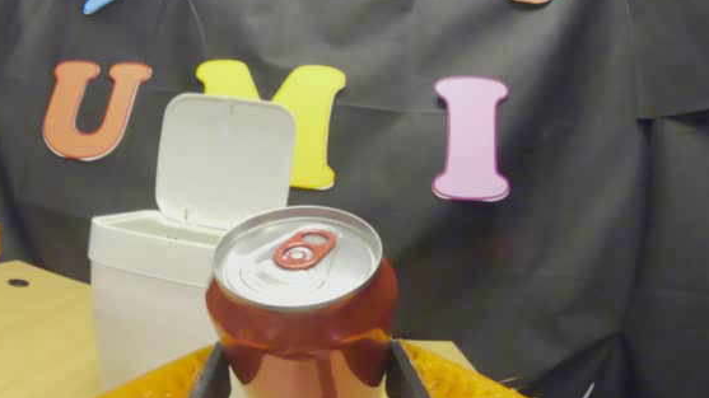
Depth to the bin at 149,296, please.
36.3 cm
Depth to the pop can at 302,322, please.
9.9 cm
Depth to the spot at 502,78, please.
82.4 cm
Depth to the spot at 449,206, please.
84.2 cm
Depth to the spot at 570,280, please.
81.3 cm
Depth to the spot at 280,75, please.
87.8 cm
What's the depth of the spot at 270,196 in this frame?
55.1 cm
